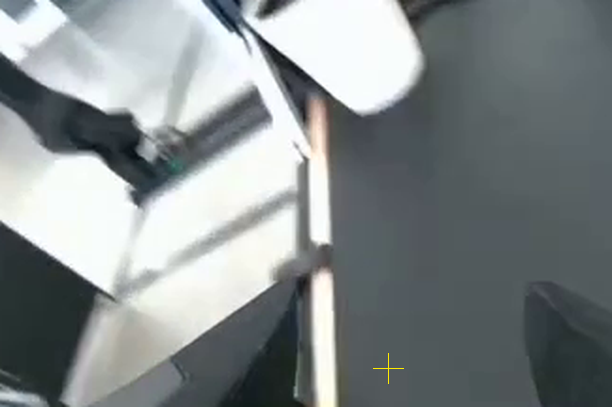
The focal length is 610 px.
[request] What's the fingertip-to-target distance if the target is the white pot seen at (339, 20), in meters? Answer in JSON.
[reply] {"answer_m": 0.439}
